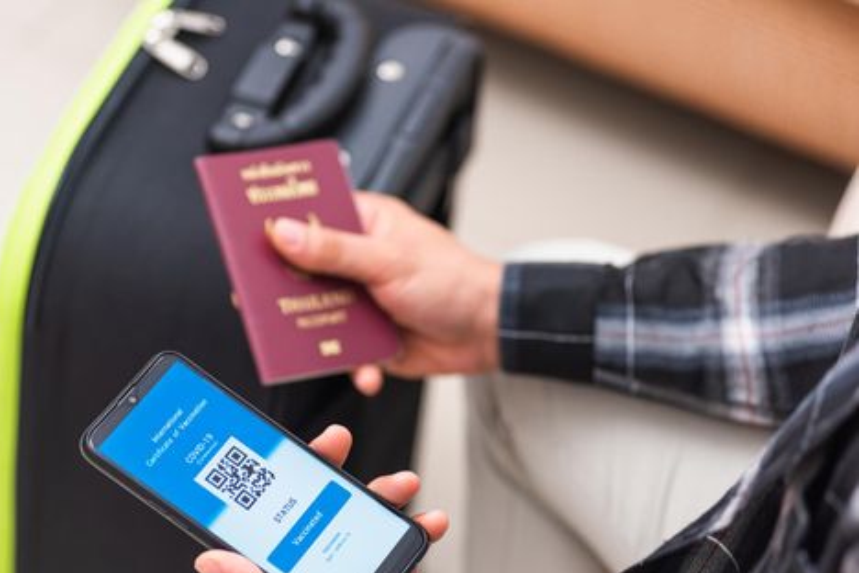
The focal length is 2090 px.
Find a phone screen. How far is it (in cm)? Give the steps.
Location: (252, 489)
Opposite edges: (134, 404), (377, 570)
Apparent span = √((377 - 134)² + (570 - 404)²) = 294 px
Physical span ≈ 13.2 cm
Distance = focal length × physical span / apparent span = 2090 × 13.2 / 294 = 93.8 cm
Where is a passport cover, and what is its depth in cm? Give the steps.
Location: (279, 289)
Opposite edges: (252, 151), (331, 371)
Apparent span = √((331 - 252)² + (371 - 151)²) = 234 px
Physical span ≈ 12.1 cm
Distance = focal length × physical span / apparent span = 2090 × 12.1 / 234 = 108.1 cm
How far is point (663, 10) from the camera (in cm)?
137.0
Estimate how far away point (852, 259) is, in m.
1.04
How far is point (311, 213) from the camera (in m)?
1.09
